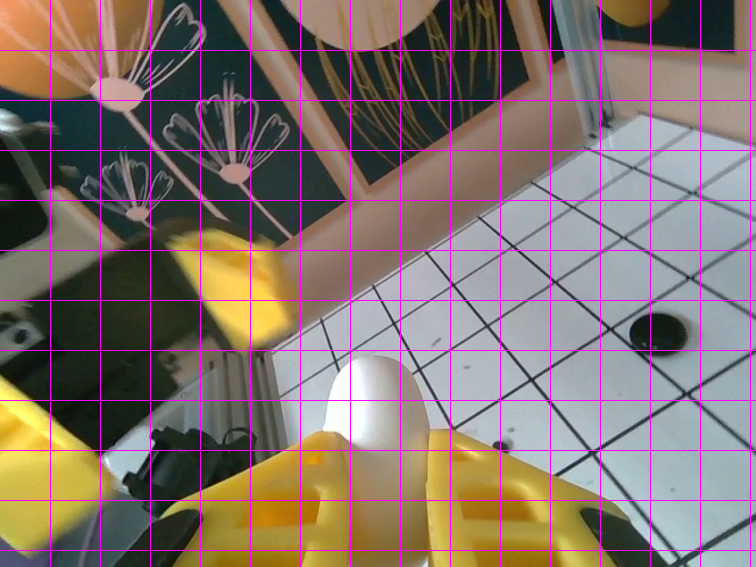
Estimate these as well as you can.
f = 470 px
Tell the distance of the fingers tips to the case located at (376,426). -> around 1.0 cm
